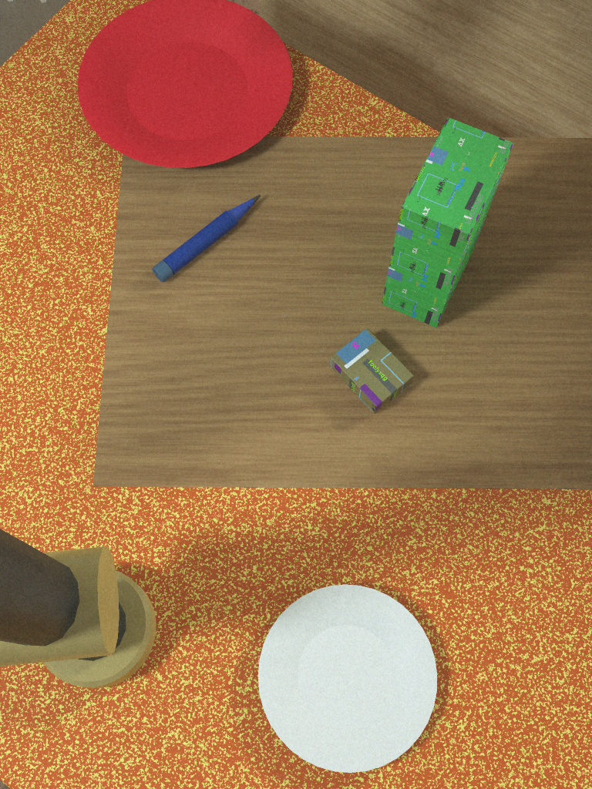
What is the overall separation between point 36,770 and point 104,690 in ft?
0.26

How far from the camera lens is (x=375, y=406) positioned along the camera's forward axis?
0.80 metres

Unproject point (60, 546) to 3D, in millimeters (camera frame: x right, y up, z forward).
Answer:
(-211, -137, 778)

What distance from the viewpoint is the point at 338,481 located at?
79.9cm

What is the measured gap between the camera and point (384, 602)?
29.39 inches

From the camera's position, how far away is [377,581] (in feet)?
2.52

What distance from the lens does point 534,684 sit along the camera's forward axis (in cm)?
73.7

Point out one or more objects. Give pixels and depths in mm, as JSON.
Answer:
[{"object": "box", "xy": [371, 370], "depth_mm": 813}, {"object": "marker", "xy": [201, 241], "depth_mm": 869}]

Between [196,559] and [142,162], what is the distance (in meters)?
0.41

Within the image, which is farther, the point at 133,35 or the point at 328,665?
the point at 133,35

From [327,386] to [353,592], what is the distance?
7.79 inches

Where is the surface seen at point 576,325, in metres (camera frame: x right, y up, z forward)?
(0.276, 0.068, 0.856)

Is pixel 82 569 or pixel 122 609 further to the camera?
pixel 122 609

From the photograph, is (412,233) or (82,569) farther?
(412,233)

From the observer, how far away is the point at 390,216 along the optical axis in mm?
900

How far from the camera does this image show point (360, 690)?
2.398ft

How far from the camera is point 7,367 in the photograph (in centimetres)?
83.9

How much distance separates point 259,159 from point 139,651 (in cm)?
51.5
